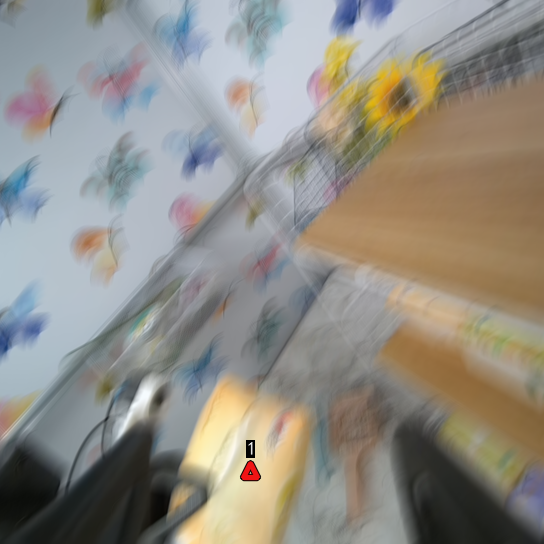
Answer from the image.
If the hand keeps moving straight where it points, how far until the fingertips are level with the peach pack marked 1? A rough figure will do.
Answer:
0.09 m forward.
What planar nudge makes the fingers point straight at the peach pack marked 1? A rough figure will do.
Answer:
Needs 0.02 m left and 0.16 m down to point at the peach pack marked 1.
